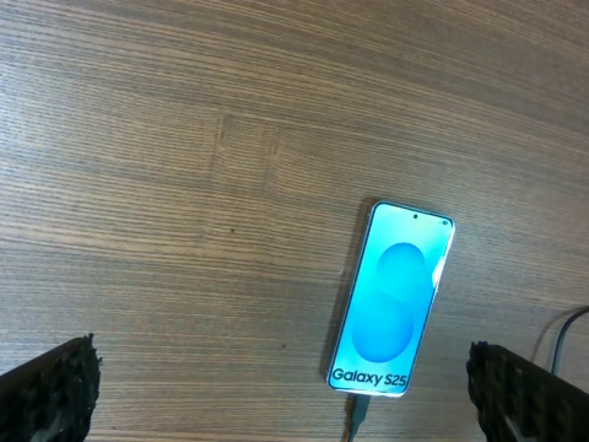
the phone at (409,235) along-axis offset from fingertips - 19.0 centimetres
left or right from the fingertips to the phone at (409,235) - Right
